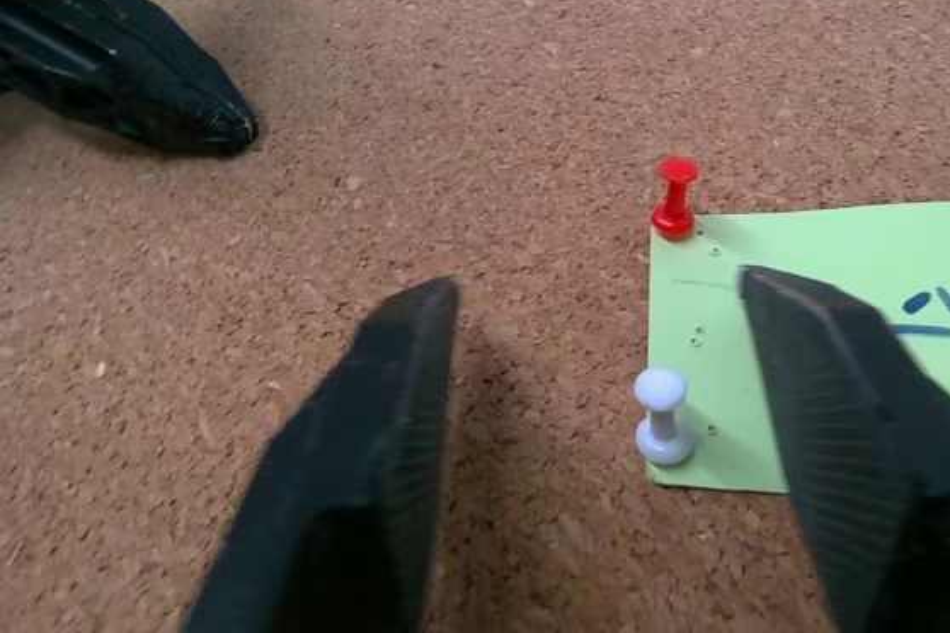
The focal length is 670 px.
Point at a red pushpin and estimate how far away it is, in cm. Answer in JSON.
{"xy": [676, 194], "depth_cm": 11.5}
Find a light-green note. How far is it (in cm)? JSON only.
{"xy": [937, 262], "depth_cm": 10.9}
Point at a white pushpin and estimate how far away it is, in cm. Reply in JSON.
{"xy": [663, 416], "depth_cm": 8.8}
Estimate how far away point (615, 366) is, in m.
0.106
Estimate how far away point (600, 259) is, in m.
0.121
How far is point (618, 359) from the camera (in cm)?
10.7
